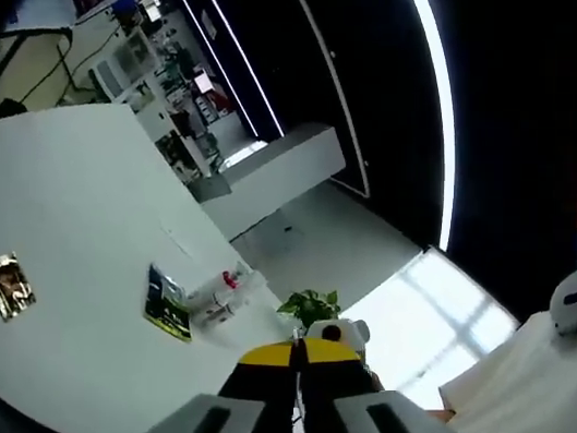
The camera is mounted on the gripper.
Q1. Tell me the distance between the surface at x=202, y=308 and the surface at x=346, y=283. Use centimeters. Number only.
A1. 264.3

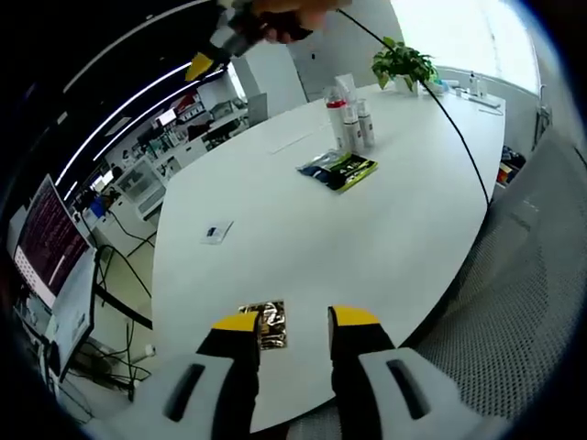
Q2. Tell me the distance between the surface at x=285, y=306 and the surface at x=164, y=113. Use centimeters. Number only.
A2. 548.3

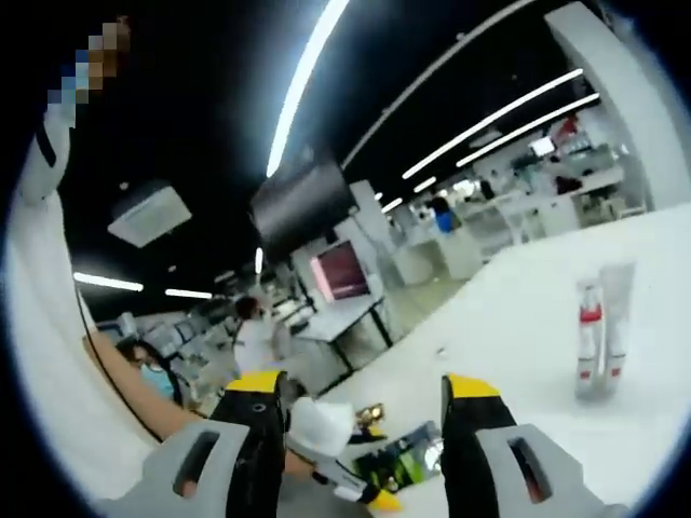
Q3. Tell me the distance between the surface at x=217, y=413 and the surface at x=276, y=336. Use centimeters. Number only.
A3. 181.9

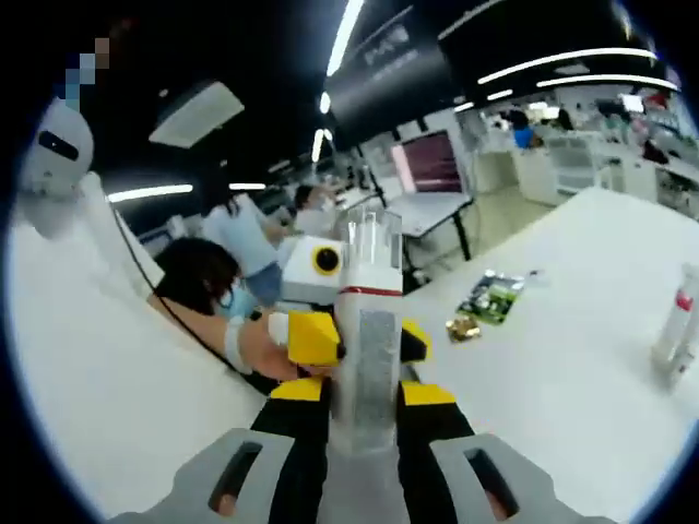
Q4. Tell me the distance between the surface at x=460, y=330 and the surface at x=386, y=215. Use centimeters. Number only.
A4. 38.9

